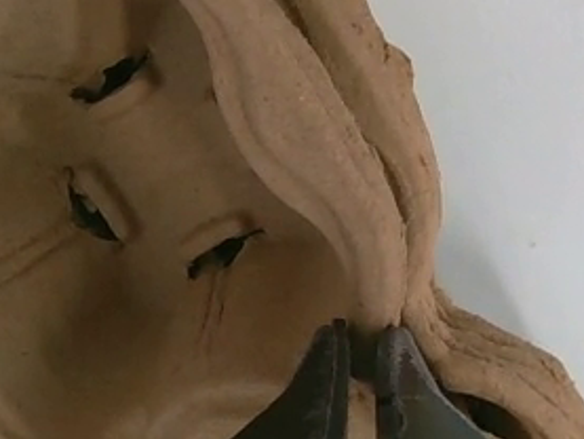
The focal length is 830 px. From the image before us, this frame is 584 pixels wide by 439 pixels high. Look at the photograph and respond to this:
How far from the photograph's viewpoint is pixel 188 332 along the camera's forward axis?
177 millimetres

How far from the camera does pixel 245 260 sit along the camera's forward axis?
0.589ft

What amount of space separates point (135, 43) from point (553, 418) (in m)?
0.112

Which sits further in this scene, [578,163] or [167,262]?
[578,163]

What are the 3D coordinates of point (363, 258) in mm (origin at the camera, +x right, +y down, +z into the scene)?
(12, 6, 134)

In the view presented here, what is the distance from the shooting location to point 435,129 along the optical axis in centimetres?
21.5

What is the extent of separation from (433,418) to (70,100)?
109mm

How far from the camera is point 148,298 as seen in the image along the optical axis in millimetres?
186

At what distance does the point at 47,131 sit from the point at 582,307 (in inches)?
5.95

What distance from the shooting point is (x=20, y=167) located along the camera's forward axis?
0.576 feet

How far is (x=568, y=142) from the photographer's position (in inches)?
8.49

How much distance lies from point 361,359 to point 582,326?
0.118 m

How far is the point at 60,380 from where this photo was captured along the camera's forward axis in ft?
0.572

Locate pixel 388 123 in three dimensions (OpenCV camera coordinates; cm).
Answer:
(1.7, -1.6, 14.1)

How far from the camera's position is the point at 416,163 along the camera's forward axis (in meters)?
0.146

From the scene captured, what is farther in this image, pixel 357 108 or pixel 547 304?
pixel 547 304
